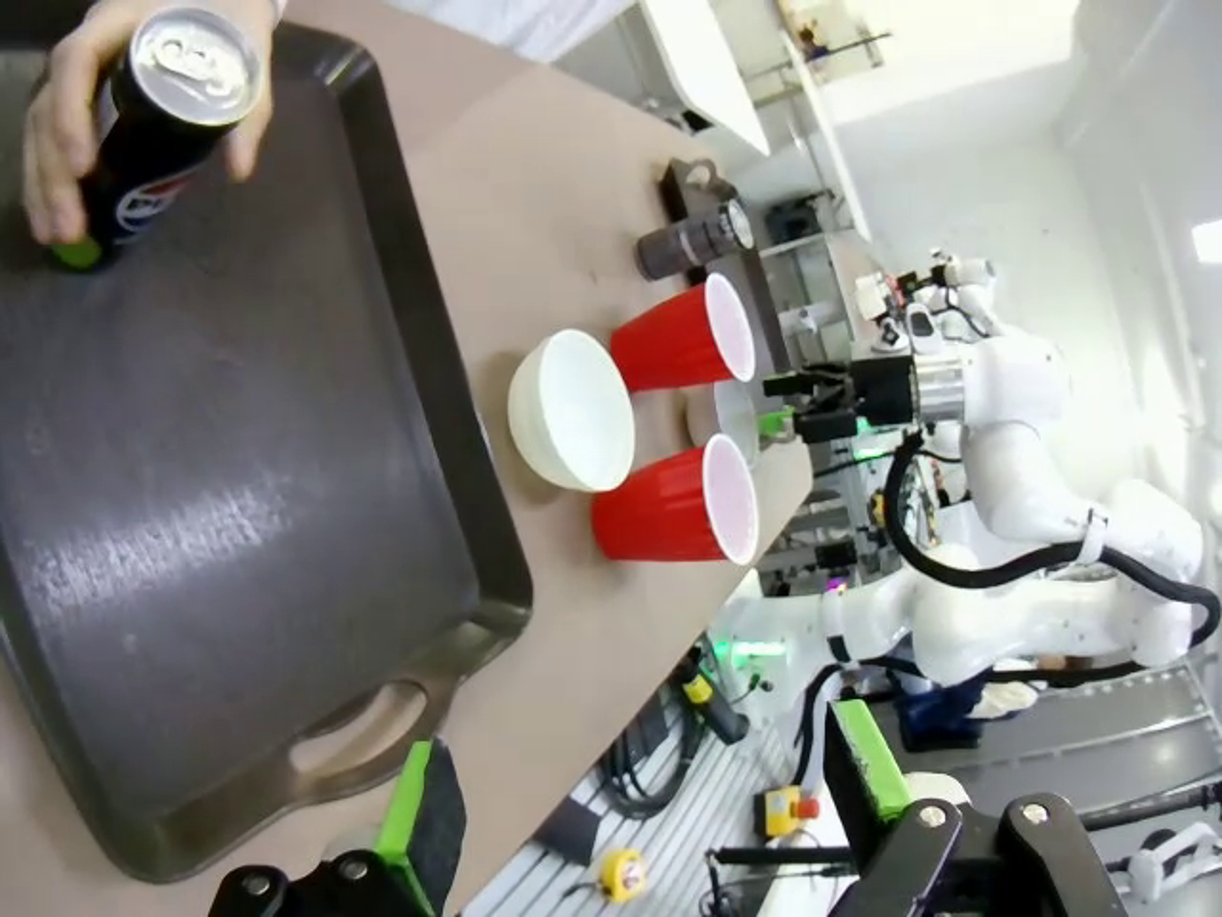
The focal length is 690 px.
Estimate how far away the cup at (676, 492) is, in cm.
50.3
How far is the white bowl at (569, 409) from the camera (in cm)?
45.9
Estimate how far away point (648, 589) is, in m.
0.587
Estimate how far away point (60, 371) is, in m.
0.210
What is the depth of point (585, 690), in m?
0.482
